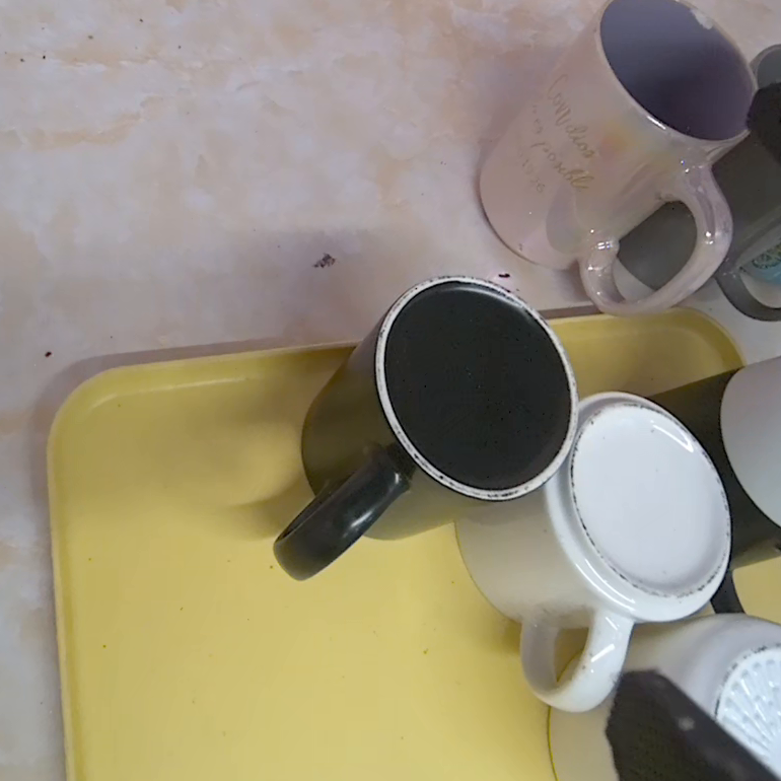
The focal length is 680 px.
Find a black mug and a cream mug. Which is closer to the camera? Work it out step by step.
Black mug: pixel (439, 418), depth ≈ 23.6 cm
Cream mug: pixel (609, 147), depth ≈ 31.6 cm
Compare the depths: 23.6 < 31.6
Answer: black mug
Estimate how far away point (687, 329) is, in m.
0.401
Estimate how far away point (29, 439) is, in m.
0.294
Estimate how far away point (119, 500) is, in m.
0.291
